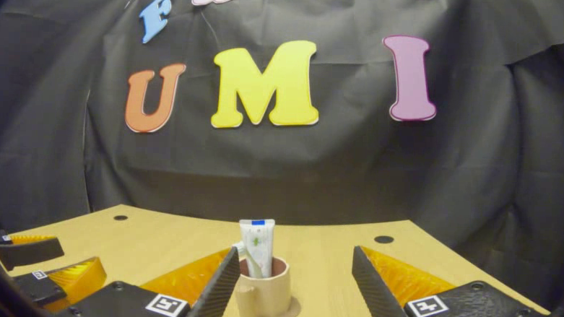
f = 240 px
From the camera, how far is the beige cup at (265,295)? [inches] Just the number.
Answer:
10.2
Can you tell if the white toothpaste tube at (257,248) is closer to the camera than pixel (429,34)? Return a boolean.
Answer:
True
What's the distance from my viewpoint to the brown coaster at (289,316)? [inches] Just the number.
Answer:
10.8
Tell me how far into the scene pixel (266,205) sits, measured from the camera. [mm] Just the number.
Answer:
718
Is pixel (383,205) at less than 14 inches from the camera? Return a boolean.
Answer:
False
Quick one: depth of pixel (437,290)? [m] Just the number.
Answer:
0.072
